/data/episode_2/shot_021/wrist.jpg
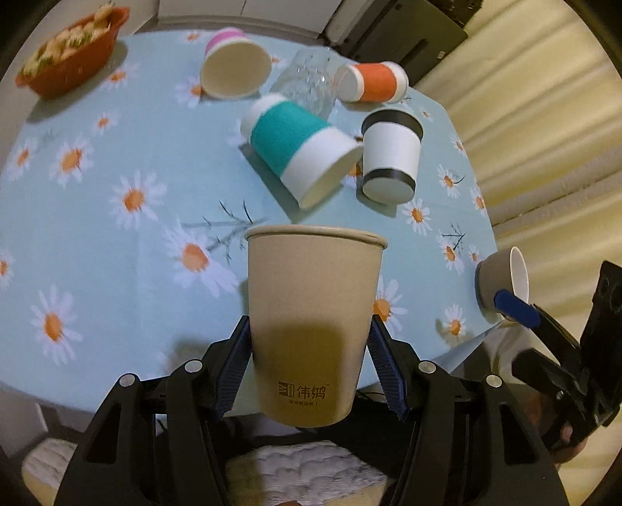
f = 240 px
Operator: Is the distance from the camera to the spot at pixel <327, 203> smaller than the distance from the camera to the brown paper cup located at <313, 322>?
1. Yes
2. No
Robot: 2
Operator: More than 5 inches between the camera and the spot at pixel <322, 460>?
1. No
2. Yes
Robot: 2
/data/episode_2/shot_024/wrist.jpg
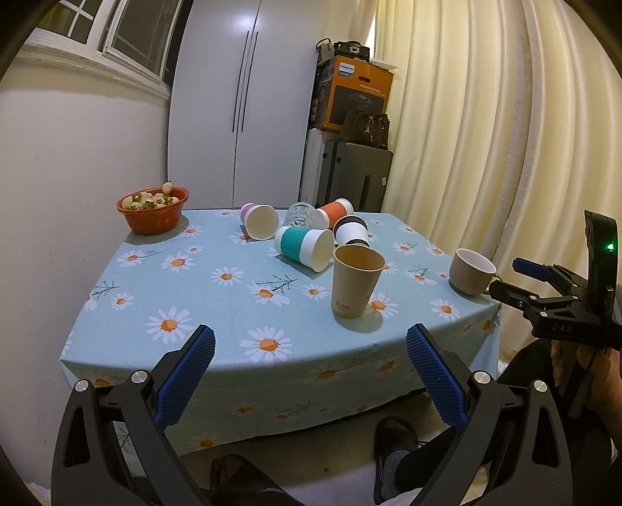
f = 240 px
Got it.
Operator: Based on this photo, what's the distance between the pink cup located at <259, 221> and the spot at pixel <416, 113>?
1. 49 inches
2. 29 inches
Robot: 1
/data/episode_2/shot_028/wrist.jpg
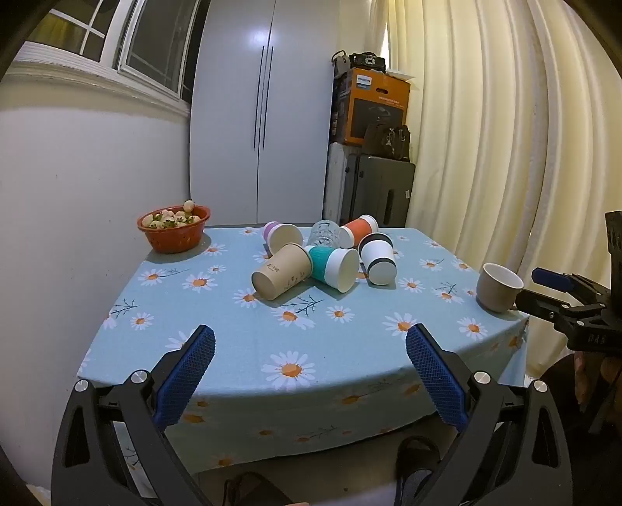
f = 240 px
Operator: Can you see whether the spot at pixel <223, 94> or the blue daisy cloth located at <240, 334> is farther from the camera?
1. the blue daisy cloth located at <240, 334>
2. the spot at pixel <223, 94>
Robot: 2
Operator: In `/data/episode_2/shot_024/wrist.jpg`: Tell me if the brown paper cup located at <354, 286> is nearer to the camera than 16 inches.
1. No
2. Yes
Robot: 2
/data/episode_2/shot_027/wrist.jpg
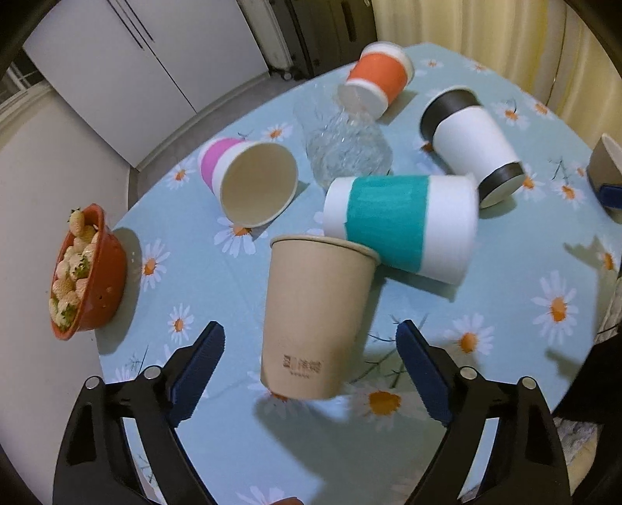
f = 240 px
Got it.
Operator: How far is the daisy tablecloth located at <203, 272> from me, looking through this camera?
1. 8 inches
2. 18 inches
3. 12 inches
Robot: 1
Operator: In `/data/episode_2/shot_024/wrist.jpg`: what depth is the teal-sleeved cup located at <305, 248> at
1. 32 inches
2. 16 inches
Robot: 2
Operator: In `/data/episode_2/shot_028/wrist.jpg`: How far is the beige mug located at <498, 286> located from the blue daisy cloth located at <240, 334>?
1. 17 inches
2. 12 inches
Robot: 1
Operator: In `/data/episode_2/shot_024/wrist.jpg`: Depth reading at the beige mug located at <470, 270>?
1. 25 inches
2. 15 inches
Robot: 2
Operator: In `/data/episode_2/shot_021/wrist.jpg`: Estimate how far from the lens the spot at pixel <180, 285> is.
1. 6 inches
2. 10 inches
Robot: 1
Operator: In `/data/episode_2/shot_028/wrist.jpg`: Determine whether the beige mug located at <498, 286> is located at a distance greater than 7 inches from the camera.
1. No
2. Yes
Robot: 2
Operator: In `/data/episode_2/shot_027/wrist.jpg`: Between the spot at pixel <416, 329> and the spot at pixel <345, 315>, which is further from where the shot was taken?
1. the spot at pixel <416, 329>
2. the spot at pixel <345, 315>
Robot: 2
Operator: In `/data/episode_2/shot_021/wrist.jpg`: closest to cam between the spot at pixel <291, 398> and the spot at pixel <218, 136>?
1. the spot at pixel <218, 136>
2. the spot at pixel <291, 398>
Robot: 2
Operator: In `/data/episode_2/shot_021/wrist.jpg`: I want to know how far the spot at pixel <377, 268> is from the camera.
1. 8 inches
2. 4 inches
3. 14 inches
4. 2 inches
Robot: 2
